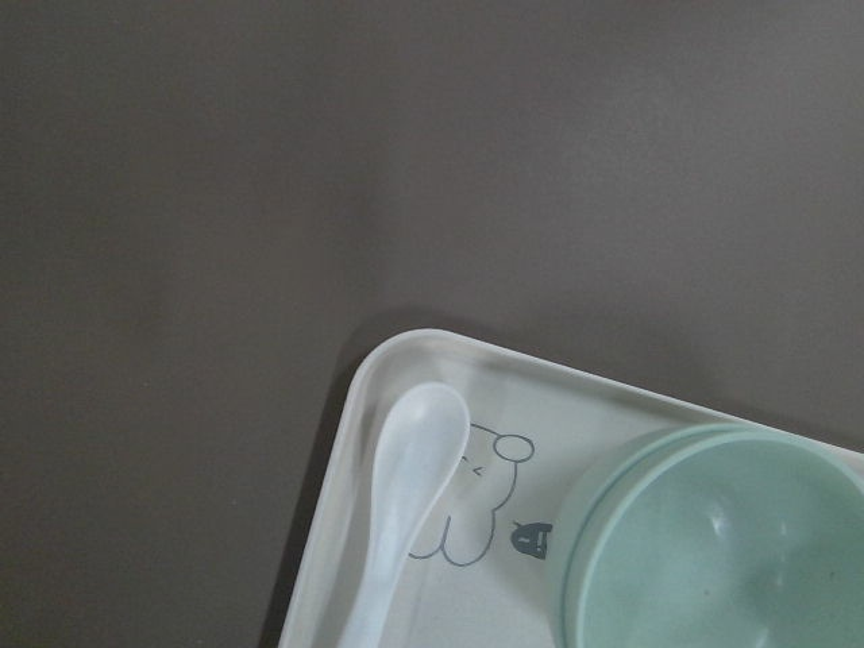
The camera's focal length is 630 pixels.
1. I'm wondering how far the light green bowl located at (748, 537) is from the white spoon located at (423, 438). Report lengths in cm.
roughly 15.1 centimetres
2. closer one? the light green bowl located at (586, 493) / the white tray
the light green bowl
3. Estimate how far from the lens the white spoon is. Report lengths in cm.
roughly 26.1 centimetres
